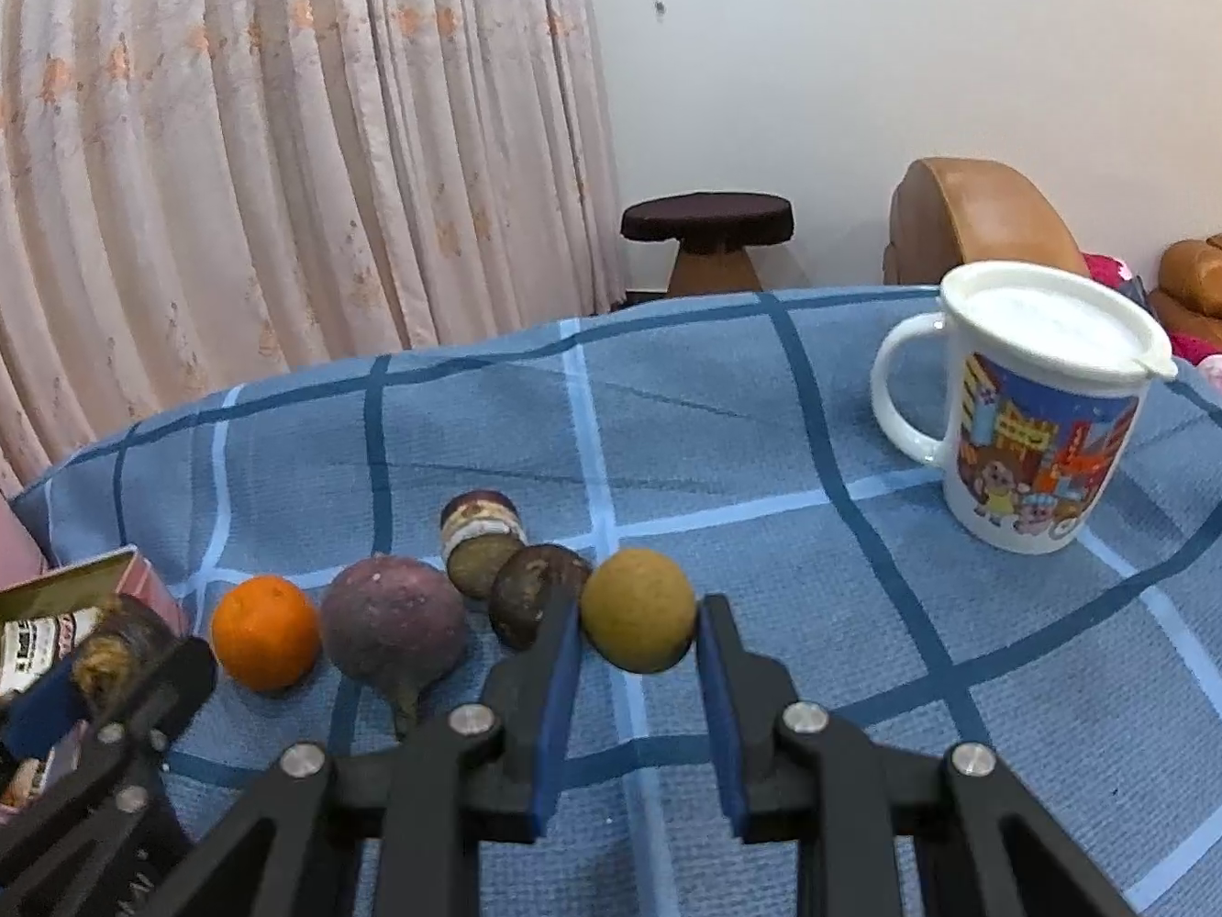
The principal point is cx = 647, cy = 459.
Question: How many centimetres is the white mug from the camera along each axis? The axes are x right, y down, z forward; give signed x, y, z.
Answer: (13.5, -3.6, 14.0)

